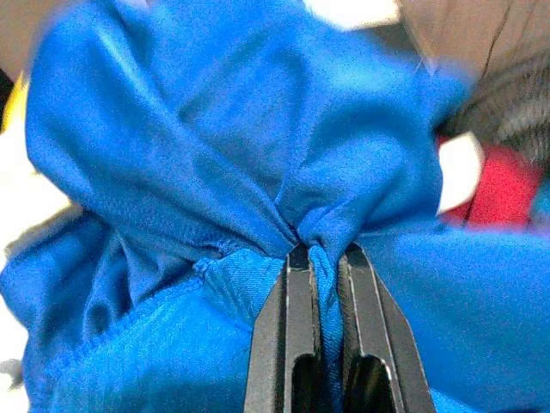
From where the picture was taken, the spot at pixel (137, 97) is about 113 millimetres away.
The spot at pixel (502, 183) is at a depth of 160 millimetres.
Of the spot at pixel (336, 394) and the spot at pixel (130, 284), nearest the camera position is the spot at pixel (336, 394).
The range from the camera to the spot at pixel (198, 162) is 110 millimetres.
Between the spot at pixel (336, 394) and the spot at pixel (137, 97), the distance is 103 millimetres.
